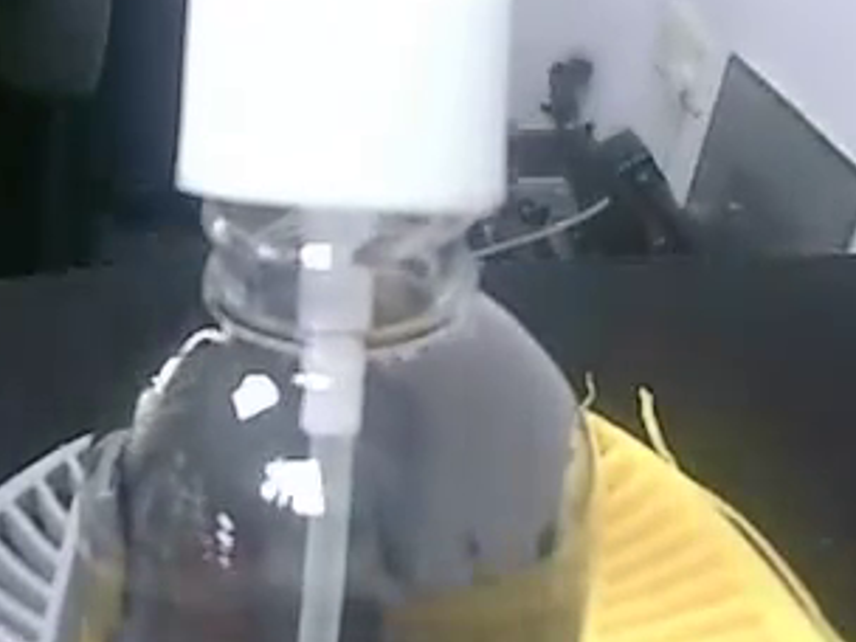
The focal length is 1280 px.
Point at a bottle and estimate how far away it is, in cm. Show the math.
Pixel: (209, 499)
Opposite edges: (85, 553), (584, 553)
Span in the image = 584 - 85 = 499 px
Actual span ≈ 4.0 cm
Distance = focal length × actual span / span in the image = 1280 × 4.0 / 499 = 10.3 cm
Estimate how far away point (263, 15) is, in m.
0.093
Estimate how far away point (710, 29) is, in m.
1.309
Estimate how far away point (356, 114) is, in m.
0.089
